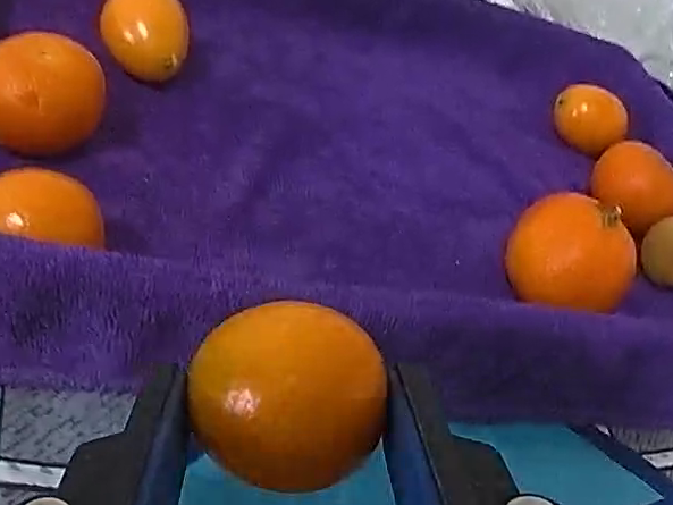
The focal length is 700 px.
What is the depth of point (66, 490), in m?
0.08
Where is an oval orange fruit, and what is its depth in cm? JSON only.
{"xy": [570, 254], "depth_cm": 19.4}
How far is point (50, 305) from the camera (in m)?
0.14
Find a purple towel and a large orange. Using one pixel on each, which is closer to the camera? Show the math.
Purple towel: pixel (350, 141), depth ≈ 25.2 cm
Large orange: pixel (286, 387), depth ≈ 10.2 cm
Compare the depths: 10.2 < 25.2
Answer: large orange
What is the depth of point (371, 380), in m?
0.11
